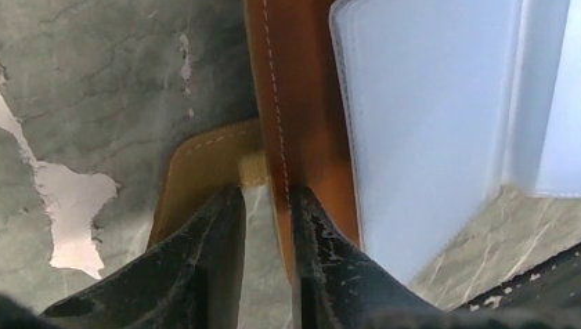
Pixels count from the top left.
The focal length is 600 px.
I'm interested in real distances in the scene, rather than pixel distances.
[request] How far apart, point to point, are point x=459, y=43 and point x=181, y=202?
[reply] 7.3 centimeters
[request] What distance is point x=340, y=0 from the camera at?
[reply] 10.5 centimeters
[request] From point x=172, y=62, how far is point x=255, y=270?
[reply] 7.6 centimeters
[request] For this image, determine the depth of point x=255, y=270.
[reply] 17.6 centimeters
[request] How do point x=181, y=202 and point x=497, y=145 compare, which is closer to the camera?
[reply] Point x=181, y=202
